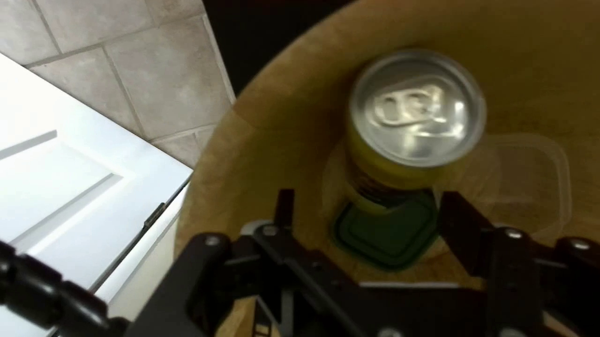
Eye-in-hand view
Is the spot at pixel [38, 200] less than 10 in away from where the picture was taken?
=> no
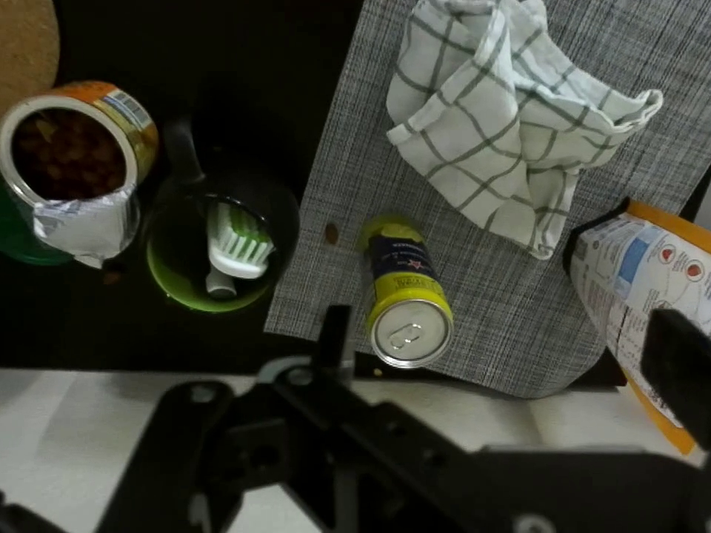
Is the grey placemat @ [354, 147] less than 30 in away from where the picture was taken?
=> yes
